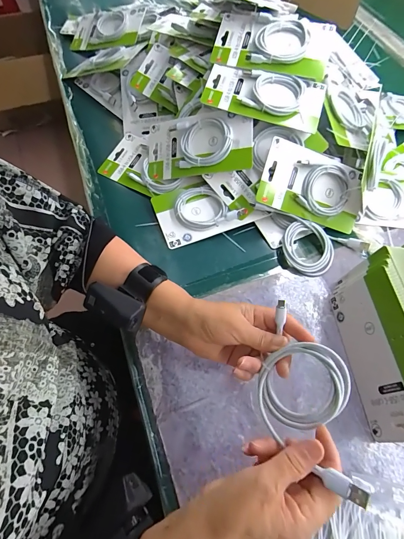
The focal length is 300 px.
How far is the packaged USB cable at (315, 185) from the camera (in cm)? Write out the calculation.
Endpoints: (263, 168), (361, 203)
True span ≈ 16.2 cm
Span in pixels = √((361 - 263)² + (203 - 168)²) = 104 px
Depth = focal length · true span / span in pixels = 300 · 16.2 / 104 = 46.7 cm
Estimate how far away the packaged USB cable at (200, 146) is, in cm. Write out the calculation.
Endpoints: (148, 152), (253, 137)
True span ≈ 17.0 cm
Span in pixels = √((253 - 148)² + (152 - 137)²) = 106 px
Depth = focal length · true span / span in pixels = 300 · 17.0 / 106 = 48.1 cm
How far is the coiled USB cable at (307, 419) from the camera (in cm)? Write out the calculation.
Endpoints: (279, 300), (366, 508)
True span ≈ 20.6 cm
Span in pixels = √((366 - 279)² + (508 - 300)²) = 225 px
Depth = focal length · true span / span in pixels = 300 · 20.6 / 225 = 27.5 cm
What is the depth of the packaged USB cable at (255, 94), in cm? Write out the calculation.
Endpoints: (206, 80), (322, 110)
True span ≈ 18.3 cm
Span in pixels = √((322 - 206)² + (110 - 80)²) = 120 px
Depth = focal length · true span / span in pixels = 300 · 18.3 / 120 = 45.8 cm
